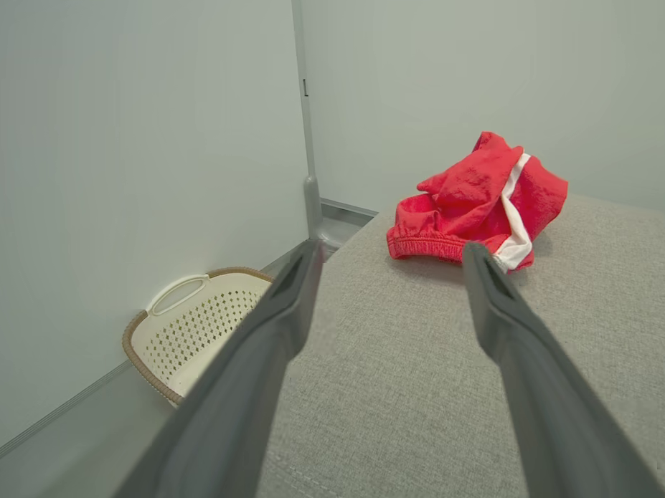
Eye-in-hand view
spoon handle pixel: spoon handle not found
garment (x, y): [474, 198]
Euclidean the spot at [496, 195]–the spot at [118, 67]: 49.4cm
